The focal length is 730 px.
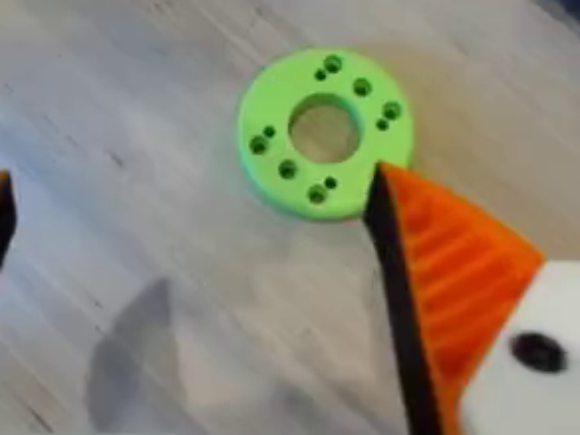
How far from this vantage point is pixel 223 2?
1.306 feet

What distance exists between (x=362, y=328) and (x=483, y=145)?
0.113 meters

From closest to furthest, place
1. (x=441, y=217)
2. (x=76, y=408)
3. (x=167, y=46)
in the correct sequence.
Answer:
(x=441, y=217), (x=76, y=408), (x=167, y=46)

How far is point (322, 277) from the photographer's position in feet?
1.239

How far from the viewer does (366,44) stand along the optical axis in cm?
39.8

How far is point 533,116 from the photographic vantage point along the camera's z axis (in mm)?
396

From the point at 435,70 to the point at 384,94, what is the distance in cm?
4.2

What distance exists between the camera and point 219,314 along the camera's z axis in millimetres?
372

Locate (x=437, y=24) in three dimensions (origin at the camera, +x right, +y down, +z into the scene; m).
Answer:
(0.079, -0.104, 0.402)

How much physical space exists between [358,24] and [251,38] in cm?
5.9

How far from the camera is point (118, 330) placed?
0.368 m

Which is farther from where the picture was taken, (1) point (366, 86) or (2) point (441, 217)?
(1) point (366, 86)

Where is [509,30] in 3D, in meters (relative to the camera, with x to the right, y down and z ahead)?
(0.115, -0.100, 0.403)

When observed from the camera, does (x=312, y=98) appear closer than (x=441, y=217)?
No

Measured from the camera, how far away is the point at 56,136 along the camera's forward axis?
0.382 metres

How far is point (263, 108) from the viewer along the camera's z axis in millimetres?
370

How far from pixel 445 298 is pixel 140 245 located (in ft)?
0.828

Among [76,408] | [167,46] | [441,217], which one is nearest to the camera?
[441,217]

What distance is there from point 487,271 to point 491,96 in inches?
10.35

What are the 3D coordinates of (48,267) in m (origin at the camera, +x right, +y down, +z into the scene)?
(-0.127, 0.027, 0.371)

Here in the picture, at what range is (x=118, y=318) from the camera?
369 millimetres

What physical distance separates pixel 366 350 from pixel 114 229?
5.55 inches
